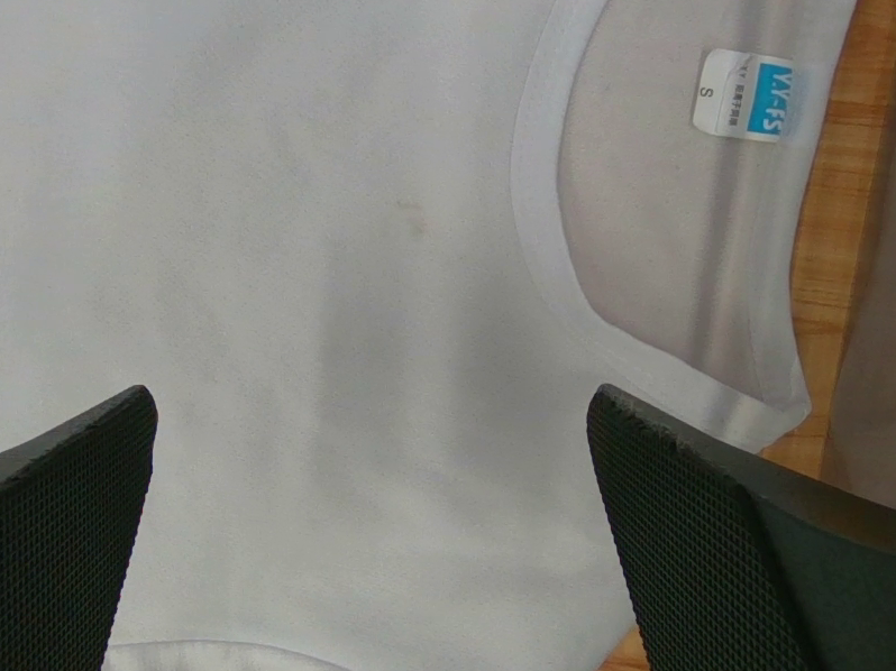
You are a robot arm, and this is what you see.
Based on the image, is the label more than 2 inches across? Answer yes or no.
No.
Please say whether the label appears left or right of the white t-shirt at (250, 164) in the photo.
Right.
